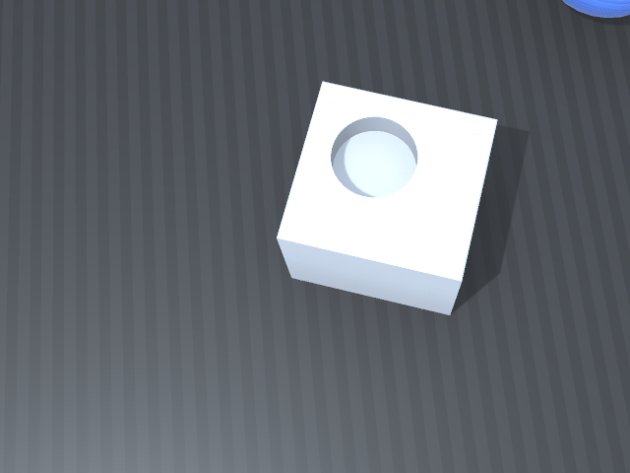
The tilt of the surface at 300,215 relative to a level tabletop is 0 deg.
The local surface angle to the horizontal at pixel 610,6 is 86 deg.
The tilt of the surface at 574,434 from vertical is 90 deg.
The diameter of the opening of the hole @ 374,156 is 0.03 metres.
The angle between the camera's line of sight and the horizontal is 72 deg.
